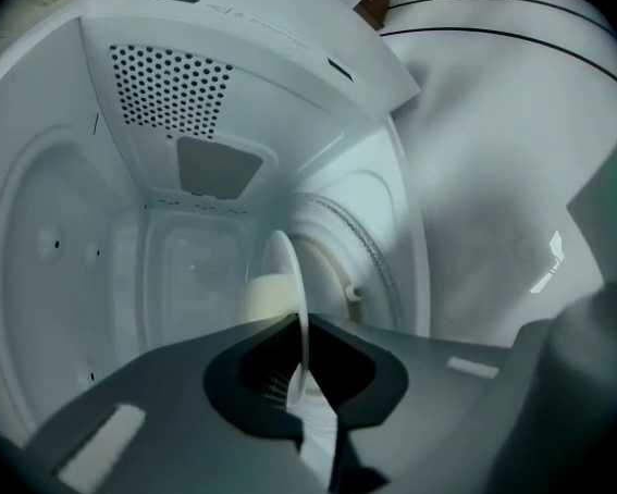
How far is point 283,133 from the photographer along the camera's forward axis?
10.3 centimetres

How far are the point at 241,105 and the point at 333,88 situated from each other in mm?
57

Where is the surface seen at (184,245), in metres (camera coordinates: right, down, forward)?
(-0.204, -0.001, 0.232)

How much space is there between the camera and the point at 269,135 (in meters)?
0.104

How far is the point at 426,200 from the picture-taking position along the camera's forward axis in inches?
4.24

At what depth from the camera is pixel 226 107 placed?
76 mm

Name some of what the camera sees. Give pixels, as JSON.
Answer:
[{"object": "white plate", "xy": [301, 296]}]

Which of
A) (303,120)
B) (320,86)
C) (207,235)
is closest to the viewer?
(320,86)

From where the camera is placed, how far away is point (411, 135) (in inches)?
4.37

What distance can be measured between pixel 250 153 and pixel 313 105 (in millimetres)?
66

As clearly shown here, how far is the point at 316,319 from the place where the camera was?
9.9 centimetres

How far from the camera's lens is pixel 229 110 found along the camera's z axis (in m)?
0.078

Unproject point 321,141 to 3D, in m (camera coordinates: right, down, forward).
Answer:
(0.011, -0.082, 0.114)

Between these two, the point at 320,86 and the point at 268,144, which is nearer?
the point at 320,86

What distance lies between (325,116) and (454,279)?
0.465 feet

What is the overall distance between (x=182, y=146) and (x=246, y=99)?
7.0 cm

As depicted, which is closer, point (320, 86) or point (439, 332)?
point (320, 86)

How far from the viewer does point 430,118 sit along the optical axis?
0.097 m
